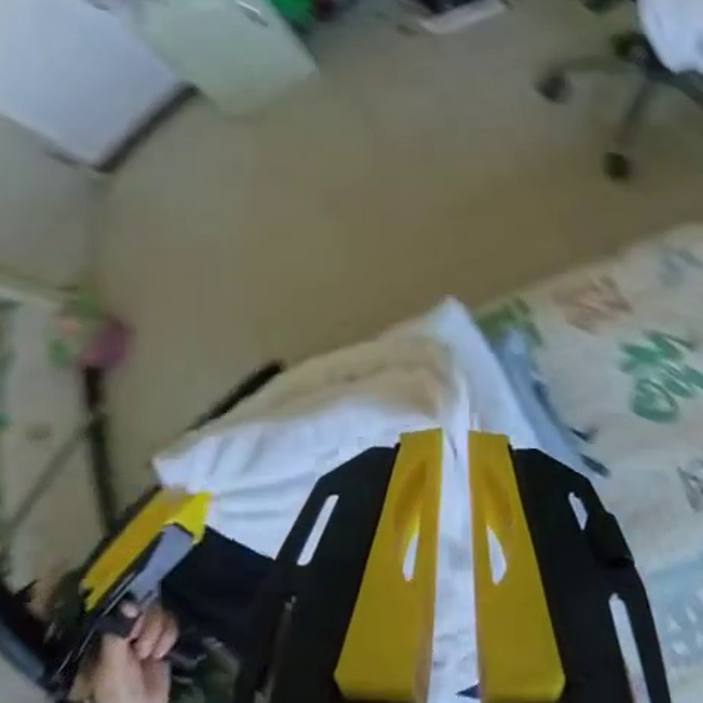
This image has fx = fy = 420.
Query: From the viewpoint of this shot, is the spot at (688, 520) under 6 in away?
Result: No.
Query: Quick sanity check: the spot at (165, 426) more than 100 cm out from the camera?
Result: Yes.
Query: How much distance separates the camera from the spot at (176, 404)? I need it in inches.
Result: 50.0 in.
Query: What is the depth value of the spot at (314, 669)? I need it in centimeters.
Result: 5.5 cm.
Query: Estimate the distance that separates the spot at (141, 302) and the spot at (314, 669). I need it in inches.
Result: 64.7 in.
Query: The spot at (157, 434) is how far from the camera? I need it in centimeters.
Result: 127.4 cm.
